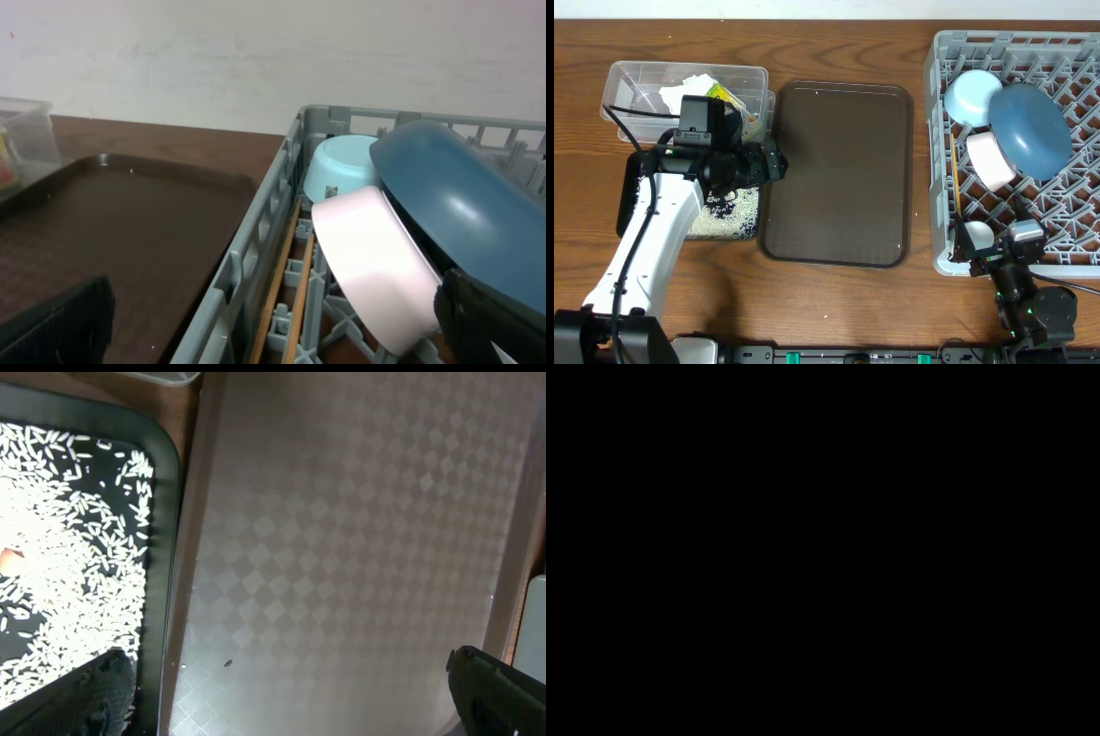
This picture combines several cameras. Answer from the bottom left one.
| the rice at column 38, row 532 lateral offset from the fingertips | 4.8 inches left |
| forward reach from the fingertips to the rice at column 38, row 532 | 3.3 inches |
